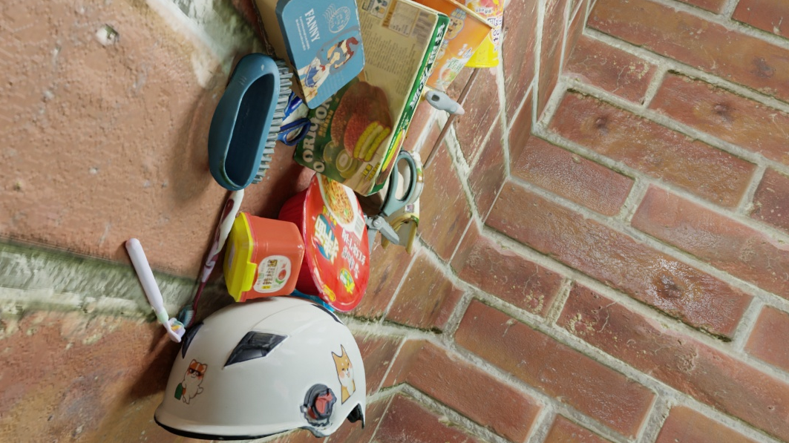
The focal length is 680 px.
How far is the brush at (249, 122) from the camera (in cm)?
66.4
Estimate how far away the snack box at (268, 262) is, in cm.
80.4
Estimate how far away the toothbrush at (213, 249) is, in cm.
77.1
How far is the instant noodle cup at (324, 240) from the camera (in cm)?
91.6
